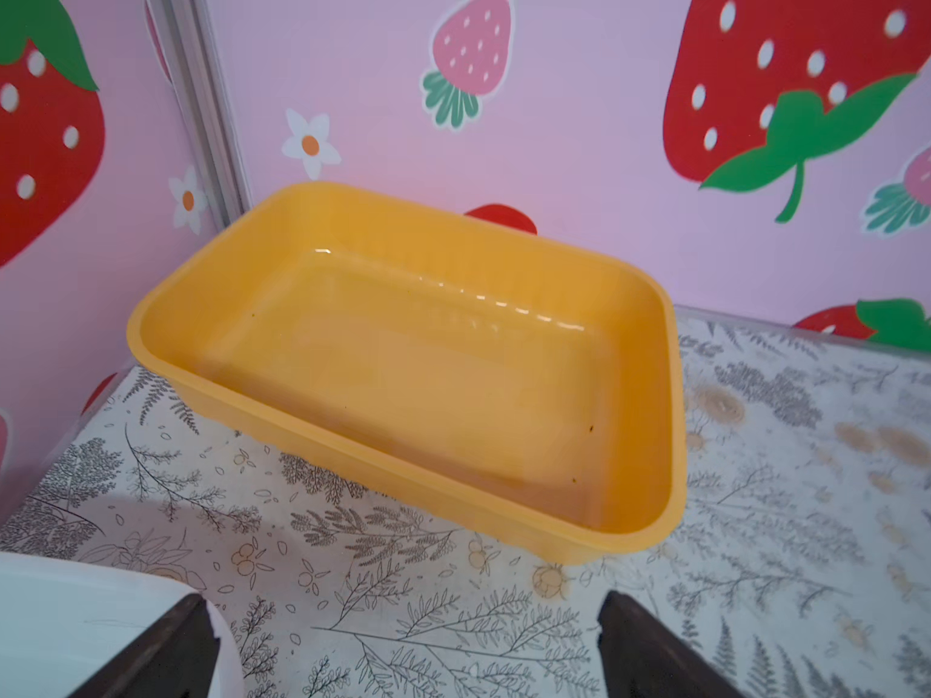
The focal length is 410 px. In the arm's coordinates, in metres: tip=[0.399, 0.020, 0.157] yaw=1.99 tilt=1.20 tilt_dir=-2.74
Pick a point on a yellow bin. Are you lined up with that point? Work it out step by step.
Yellow bin: pixel (452, 357)
Going straight down, the gripper lands at: (399, 689)
Error right in the image ≈ 0.041 m
Error up in the image ≈ 0.215 m
Image right, in the arm's axes = (cos(yaw), sin(yaw)) = (cos(1.99), sin(1.99)) = (-0.407, 0.913)
Image up, in the arm's axes = (-sin(yaw), cos(yaw)) = (-0.913, -0.407)
Move = error right * image right + error up * image up = 0.041 * (-0.407, 0.913) + 0.215 * (-0.913, -0.407) = (-0.213, -0.050) m
Goal = tip + move = (0.399, 0.020) + (-0.213, -0.050) = (0.186, -0.030) m
Length of the move = sqrt((-0.213)^2 + (-0.050)^2) = 0.219 m
Lined up (within 0.02 m)? 0.219 >= 0.02, so no
